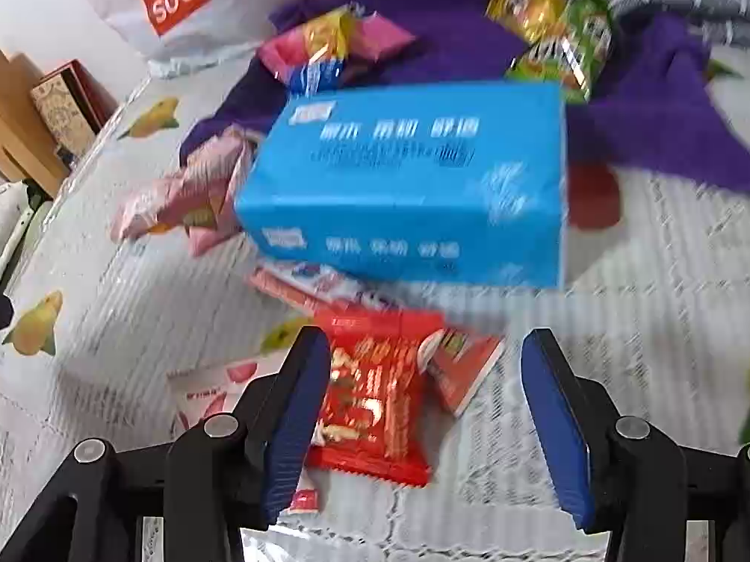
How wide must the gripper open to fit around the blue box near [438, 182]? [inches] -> 3.8 in
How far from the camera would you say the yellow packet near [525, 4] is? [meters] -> 0.311 m
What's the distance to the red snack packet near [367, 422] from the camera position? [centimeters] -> 16.1 cm
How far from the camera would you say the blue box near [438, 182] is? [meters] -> 0.186 m
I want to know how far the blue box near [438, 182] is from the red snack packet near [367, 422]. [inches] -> 3.9 in
